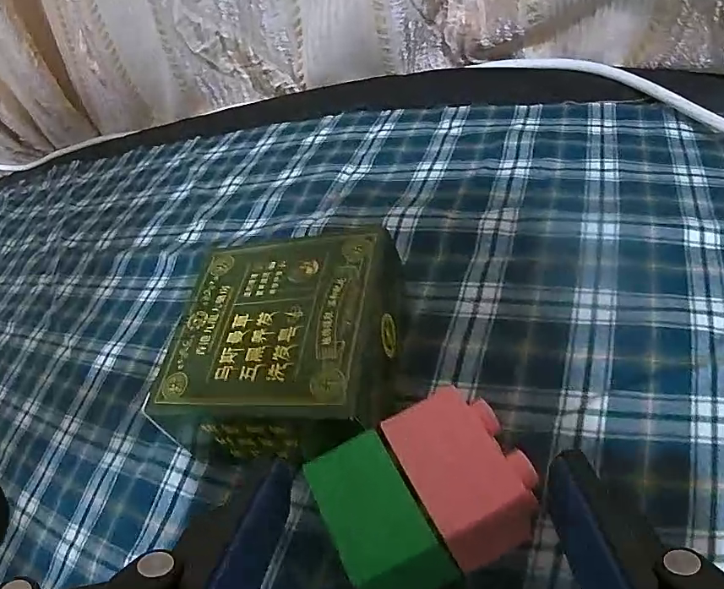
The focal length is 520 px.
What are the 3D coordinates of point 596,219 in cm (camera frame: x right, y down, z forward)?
(8.6, -2.9, 18.0)

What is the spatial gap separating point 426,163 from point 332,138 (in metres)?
0.067

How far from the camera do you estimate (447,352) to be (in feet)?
0.523

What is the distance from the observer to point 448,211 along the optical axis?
0.676 feet

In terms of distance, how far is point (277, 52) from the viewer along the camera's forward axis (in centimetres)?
33.1

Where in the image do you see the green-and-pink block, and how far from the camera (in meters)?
(424, 504), 0.098 meters

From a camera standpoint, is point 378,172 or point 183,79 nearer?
point 378,172

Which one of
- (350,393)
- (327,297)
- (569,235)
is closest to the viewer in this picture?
(350,393)

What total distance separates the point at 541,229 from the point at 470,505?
0.394ft

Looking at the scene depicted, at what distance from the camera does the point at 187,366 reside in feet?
0.475

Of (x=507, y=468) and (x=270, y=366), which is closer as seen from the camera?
(x=507, y=468)

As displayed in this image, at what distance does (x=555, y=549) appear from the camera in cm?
10.9

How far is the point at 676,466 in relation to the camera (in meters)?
0.111

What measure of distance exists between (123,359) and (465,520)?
16.9 cm

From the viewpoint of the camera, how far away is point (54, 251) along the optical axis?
0.309 m

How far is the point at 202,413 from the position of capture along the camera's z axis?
0.440ft

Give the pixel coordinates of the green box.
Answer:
(285, 343)

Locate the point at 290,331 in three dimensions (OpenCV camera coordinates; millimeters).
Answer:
(-20, 10, 141)

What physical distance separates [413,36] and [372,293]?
209 millimetres
